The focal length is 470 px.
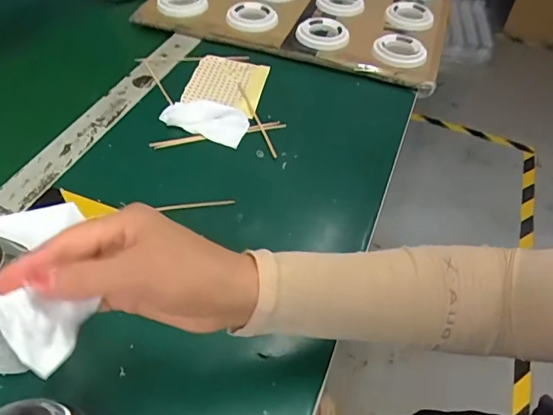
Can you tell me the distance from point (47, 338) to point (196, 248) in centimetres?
9.1

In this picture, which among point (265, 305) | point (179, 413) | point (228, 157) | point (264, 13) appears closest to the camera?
point (265, 305)

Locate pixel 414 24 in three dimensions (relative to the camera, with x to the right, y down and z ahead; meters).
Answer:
(0.228, -0.303, 0.779)

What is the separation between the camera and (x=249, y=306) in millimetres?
261

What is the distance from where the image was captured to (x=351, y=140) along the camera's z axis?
79.5 cm

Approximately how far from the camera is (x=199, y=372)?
37.0 cm

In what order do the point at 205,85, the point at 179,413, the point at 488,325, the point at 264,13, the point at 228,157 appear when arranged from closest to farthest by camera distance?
1. the point at 488,325
2. the point at 179,413
3. the point at 228,157
4. the point at 205,85
5. the point at 264,13

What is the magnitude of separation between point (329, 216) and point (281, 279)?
673 millimetres

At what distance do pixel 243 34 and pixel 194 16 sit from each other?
7.9cm

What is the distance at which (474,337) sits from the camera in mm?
320

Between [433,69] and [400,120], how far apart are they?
0.122m

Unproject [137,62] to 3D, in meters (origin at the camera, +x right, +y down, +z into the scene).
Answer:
(-0.189, -0.196, 0.637)

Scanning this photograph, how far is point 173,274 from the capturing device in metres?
0.243

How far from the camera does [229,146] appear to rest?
51.8cm

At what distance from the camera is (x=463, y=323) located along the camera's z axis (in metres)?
0.314

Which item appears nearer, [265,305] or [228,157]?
[265,305]

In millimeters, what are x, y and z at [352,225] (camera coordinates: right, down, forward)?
(157, 37, 976)

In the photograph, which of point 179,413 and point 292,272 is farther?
point 179,413

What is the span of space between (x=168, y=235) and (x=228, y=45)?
0.505 meters

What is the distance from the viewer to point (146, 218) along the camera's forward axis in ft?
0.849

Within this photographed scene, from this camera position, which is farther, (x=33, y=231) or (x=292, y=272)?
(x=33, y=231)

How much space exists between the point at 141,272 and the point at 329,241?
0.779 metres

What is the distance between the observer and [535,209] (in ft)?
5.457
